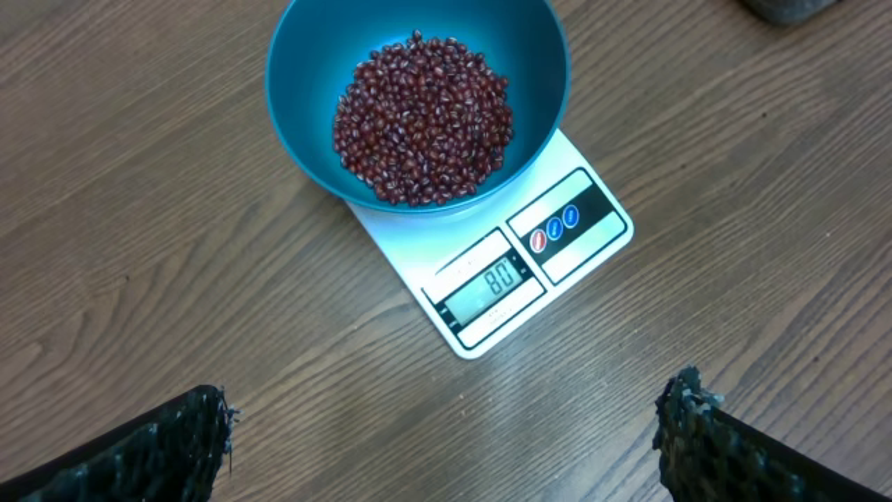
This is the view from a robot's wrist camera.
Q1. How much lateral travel brings the tool tip in line with the white scale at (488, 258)? Give it in metres. Round it.
A1. 0.03 m right

Q2. Which way, and how far, should the hand shift sideways to be centered on the blue bowl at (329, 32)? Give it in metres. Round it.
A2. 0.07 m left

Q3. In this camera frame, is the blue bowl above or below where the gripper is pointing, i.e. should it move up or down?
A3. up

Q4. How far does the TCP still need to travel forward to reach the level of the white scale? Give it in metres. Round it.
A4. 0.20 m

